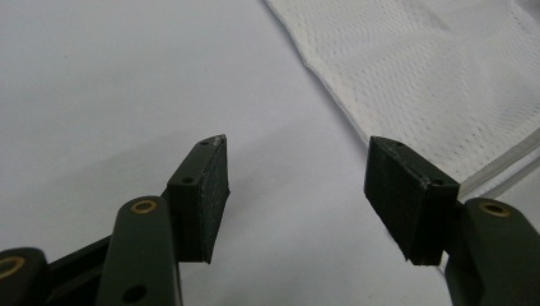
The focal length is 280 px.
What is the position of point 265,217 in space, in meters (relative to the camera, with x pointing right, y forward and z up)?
(-0.002, 0.141, -0.033)

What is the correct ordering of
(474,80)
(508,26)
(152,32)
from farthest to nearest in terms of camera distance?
1. (508,26)
2. (474,80)
3. (152,32)

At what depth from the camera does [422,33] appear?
0.773 ft

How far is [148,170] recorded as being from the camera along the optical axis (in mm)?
135

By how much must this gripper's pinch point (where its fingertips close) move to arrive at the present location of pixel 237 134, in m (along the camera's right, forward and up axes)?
(-0.028, 0.041, 0.012)

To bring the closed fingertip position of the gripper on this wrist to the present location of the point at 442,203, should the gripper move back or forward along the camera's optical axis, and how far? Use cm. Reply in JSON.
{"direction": "back", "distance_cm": 4.0}

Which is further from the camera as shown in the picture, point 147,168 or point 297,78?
point 297,78

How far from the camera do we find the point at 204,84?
15.8cm

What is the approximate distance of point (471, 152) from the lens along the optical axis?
197 millimetres

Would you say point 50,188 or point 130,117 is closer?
point 50,188

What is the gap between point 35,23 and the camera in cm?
14.8

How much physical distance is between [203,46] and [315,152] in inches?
3.69

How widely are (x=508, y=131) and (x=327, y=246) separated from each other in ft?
0.618

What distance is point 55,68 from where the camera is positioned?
0.142m

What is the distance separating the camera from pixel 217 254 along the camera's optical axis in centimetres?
12.9

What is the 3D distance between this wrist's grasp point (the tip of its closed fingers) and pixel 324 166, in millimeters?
52

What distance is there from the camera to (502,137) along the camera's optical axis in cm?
21.3

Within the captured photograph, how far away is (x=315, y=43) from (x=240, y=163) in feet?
0.351

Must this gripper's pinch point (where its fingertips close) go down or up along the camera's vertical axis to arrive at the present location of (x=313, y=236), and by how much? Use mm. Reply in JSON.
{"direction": "down", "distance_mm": 41}

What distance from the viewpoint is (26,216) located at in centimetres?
11.5

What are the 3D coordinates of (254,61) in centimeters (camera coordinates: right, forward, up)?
(-1.0, 17.4, 5.8)

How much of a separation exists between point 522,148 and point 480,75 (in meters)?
0.068

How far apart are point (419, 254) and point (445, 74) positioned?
199 millimetres

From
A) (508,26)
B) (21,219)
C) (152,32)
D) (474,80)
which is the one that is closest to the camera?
(21,219)

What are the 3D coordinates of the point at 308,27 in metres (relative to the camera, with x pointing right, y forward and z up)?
(0.028, 0.200, 0.091)

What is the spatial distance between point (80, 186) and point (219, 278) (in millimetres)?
76

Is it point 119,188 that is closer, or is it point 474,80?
point 119,188
